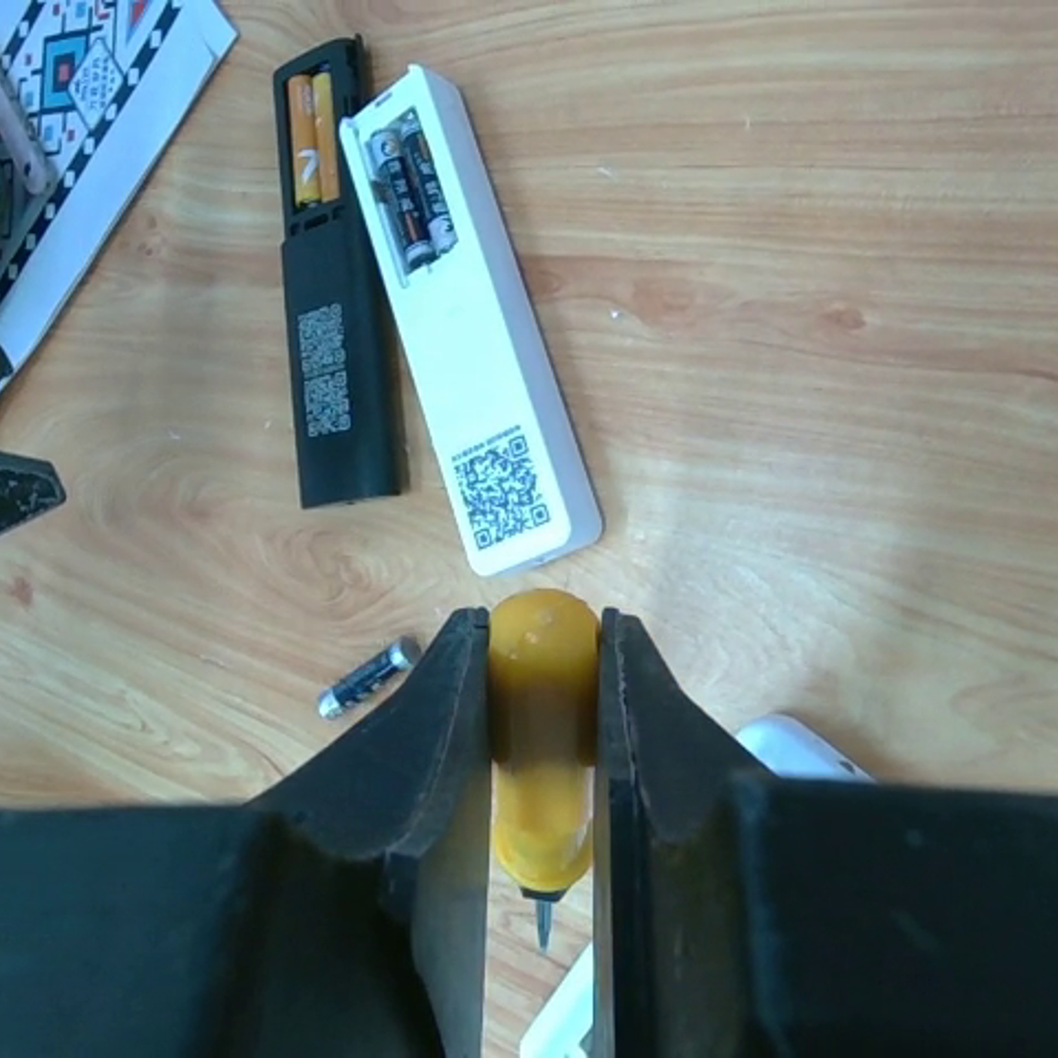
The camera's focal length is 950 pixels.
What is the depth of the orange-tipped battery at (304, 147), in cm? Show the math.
True size ≈ 4.3 cm
Endpoints: (299, 75), (308, 203)
Size in the image = √((308 - 299)² + (203 - 75)²) = 128 px
Depth = focal length · true size / size in the image = 950 · 4.3 / 128 = 31.9 cm
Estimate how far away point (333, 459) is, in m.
0.301
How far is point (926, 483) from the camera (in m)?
0.221
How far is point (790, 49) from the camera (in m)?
0.237
